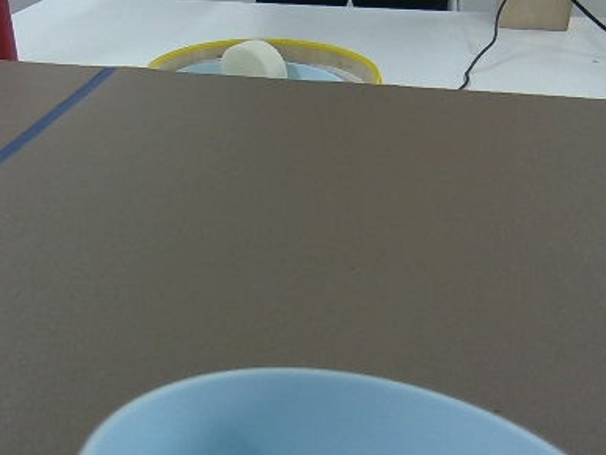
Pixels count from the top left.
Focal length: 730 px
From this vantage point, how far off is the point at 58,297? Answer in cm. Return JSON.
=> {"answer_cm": 29.6}
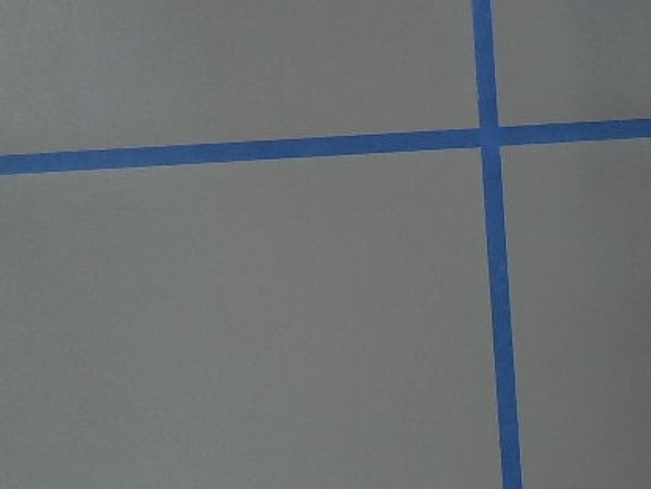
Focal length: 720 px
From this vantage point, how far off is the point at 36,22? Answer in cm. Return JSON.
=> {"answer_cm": 39.8}
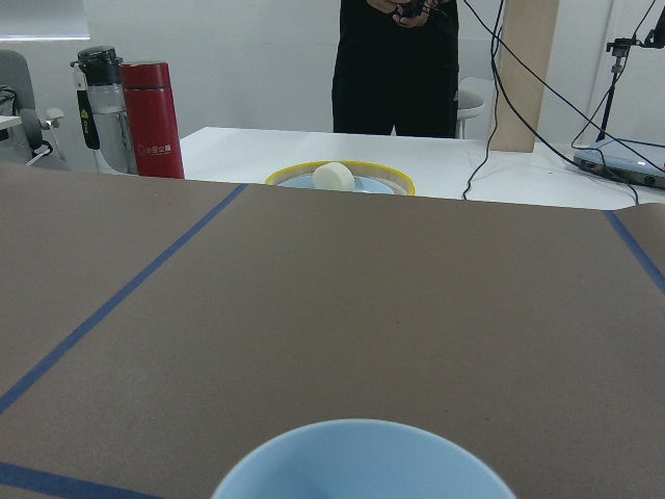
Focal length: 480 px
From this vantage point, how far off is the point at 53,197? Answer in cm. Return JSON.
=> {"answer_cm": 55.2}
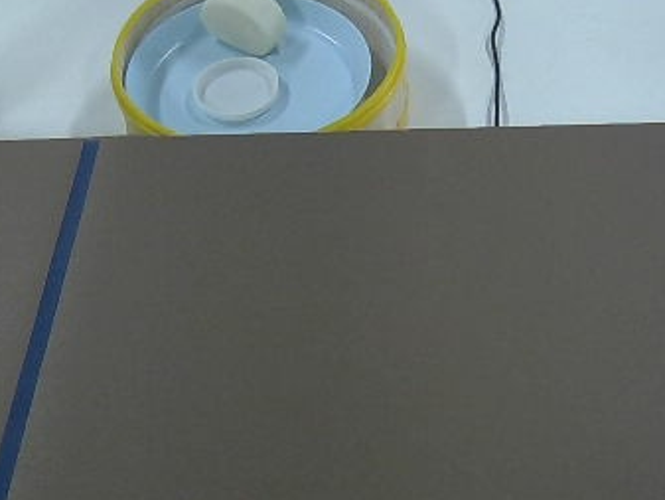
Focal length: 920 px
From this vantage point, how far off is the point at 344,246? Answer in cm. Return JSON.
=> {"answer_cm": 52.7}
